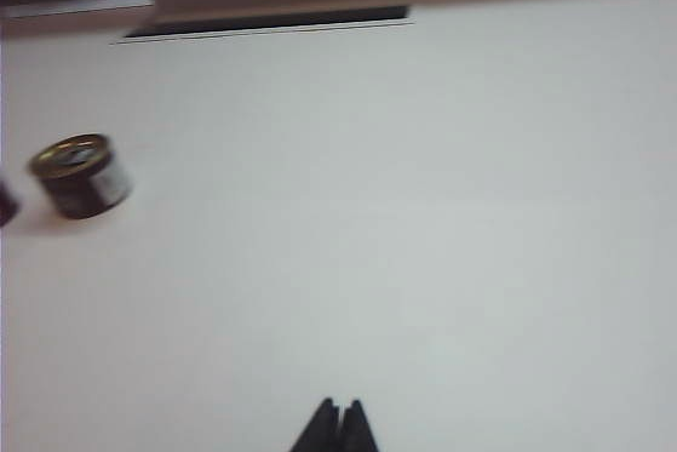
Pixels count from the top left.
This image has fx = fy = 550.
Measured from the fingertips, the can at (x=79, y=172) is 34 centimeters away.
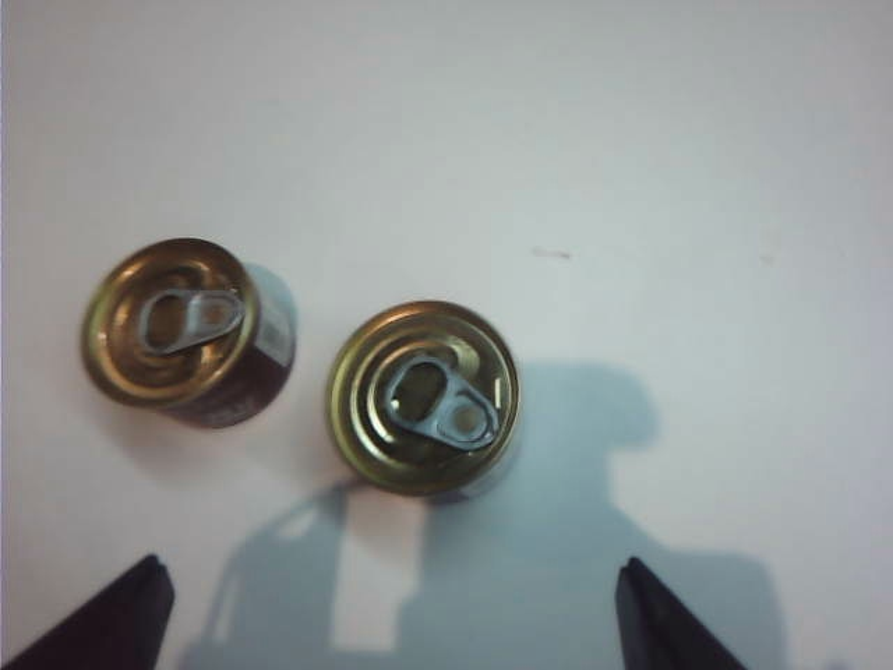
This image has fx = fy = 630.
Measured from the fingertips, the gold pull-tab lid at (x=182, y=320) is 13 centimeters away.
